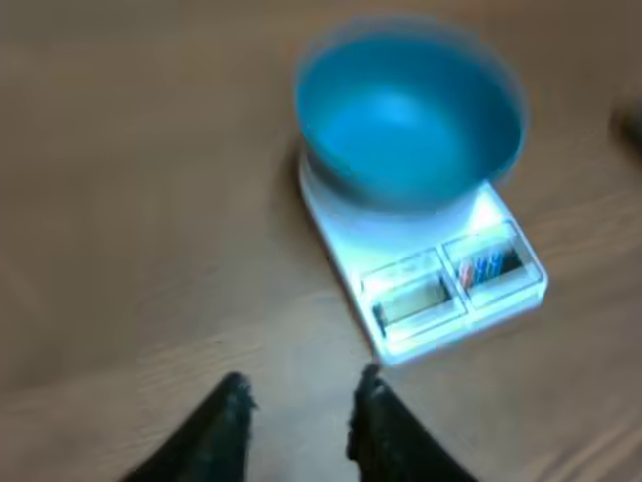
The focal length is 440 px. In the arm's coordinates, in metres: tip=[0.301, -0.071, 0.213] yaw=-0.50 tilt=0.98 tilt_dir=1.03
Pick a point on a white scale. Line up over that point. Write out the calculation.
White scale: pixel (443, 273)
Going straight down, the gripper lands at: (282, 458)
Gap right in the picture: about 0.118 m
Gap up in the picture: about 0.130 m
Picture right, in the arm's axes = (cos(yaw), sin(yaw)) = (cos(-0.50), sin(-0.50)) = (0.878, -0.479)
Picture up, in the arm's axes = (-sin(yaw), cos(yaw)) = (0.479, 0.878)
Move = gap right * picture right + gap up * picture up = 0.118 * (0.878, -0.479) + 0.130 * (0.479, 0.878) = (0.166, 0.058) m
Target = tip + move = (0.301, -0.071) + (0.166, 0.058) = (0.467, -0.013) m
Length of the move = sqrt(0.166^2 + 0.058^2) = 0.176 m
Lined up before the move (within 0.02 m)? 0.176 >= 0.02, so no
